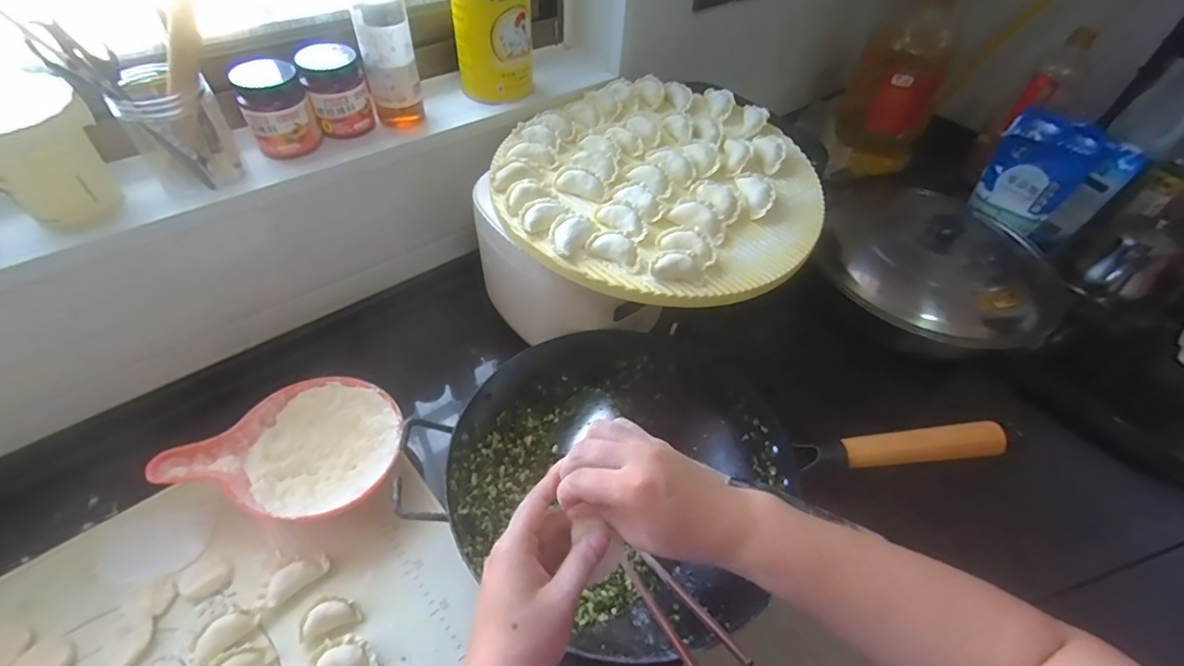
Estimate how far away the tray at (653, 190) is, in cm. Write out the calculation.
Endpoints: (491, 163), (823, 220)
Real size ≈ 40.0 cm
Size in the image = √((823 - 491)² + (220 - 163)²) = 337 px
Focal length ≈ 520 px
Depth = focal length · real size / size in the image = 520 · 40.0 / 337 = 61.7 cm
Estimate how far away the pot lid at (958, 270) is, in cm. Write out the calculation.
Endpoints: (816, 248), (1069, 305)
Real size ≈ 34.6 cm
Size in the image = √((1069 - 816)² + (305 - 248)²) = 259 px
Depth = focal length · real size / size in the image = 520 · 34.6 / 259 = 69.5 cm
